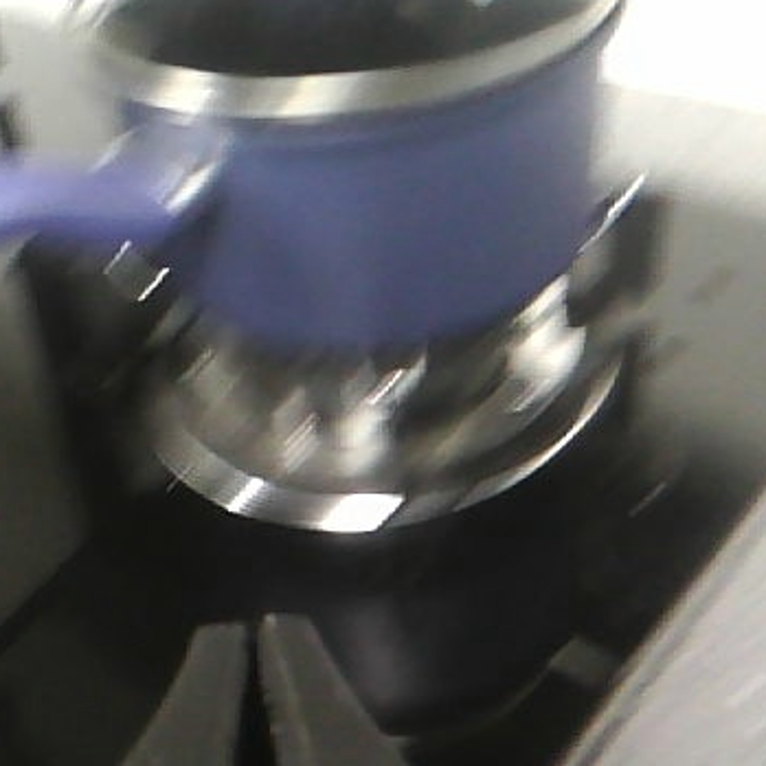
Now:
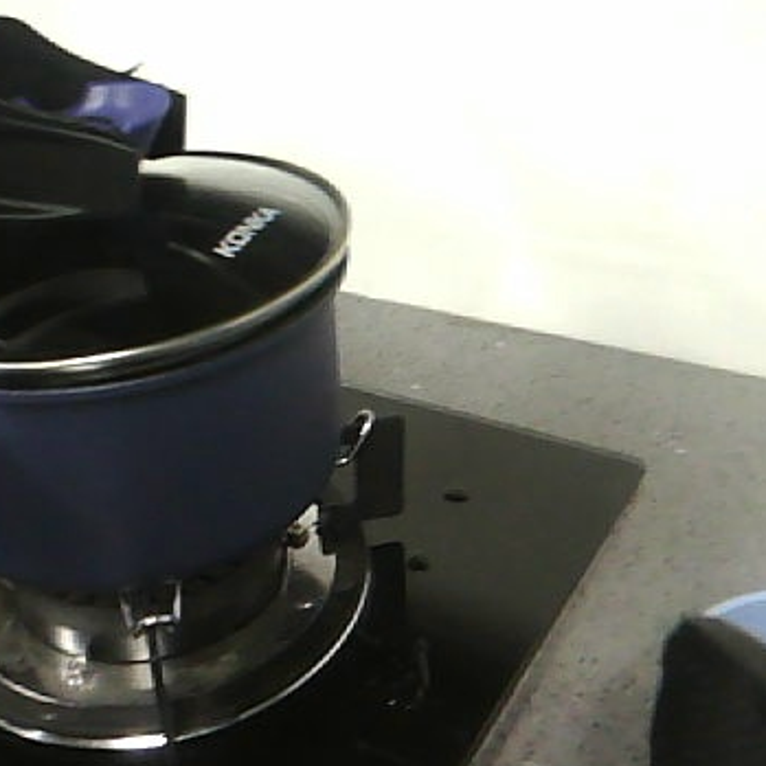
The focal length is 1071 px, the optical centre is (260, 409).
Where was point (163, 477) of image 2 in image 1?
[410, 233]
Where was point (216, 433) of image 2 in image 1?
[472, 186]
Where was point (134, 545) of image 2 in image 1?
[373, 307]
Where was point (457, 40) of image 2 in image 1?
out of view
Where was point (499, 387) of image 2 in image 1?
[758, 176]
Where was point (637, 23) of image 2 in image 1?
out of view
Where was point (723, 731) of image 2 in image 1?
on the gripper
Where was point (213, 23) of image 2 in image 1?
out of view
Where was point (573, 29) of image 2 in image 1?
out of view
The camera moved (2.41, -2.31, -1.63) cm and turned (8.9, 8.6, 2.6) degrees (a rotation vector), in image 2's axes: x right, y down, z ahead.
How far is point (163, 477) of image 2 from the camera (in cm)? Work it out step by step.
Match in image 1: (410, 233)
Lens distortion: small
Corrected for the turn = (410, 233) rotated by (-8.9, -8.6, -2.6) degrees = (243, 399)
Disparity in x = 243 - 163 = 80 px
Pixels from centre = 243 - 260 = -17 px
Depth = (focal length · move right - pixels from centre · move ahead) / disparity = (1071 · 2.41 - (-17) · (-1.63)) / 80 = (2581.11 - 27.71) / 80 = 2553.4 / 80 = 31.9 cm
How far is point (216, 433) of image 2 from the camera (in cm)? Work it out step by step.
Match in image 1: (472, 186)
Lens distortion: small
Corrected for the turn = (472, 186) rotated by (-8.9, -8.6, -2.6) degrees = (300, 353)
Disparity in x = 300 - 216 = 84 px
Pixels from centre = 300 - 260 = 40 px
Depth = (focal length · move right - pixels from centre · move ahead) / disparity = (1071 · 2.41 - 40 · (-1.63)) / 84 = (2581.11 - (-65.2)) / 84 = 2646.31 / 84 = 31.5 cm
